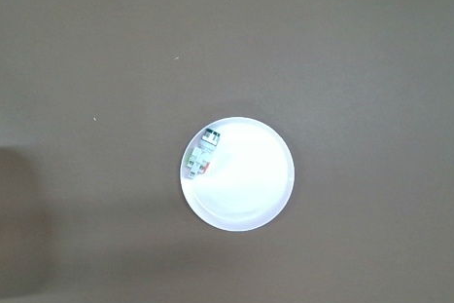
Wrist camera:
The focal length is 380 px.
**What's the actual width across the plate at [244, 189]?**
roughly 18.4 cm

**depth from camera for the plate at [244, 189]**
The camera is 62.4 cm from the plate at [244, 189].

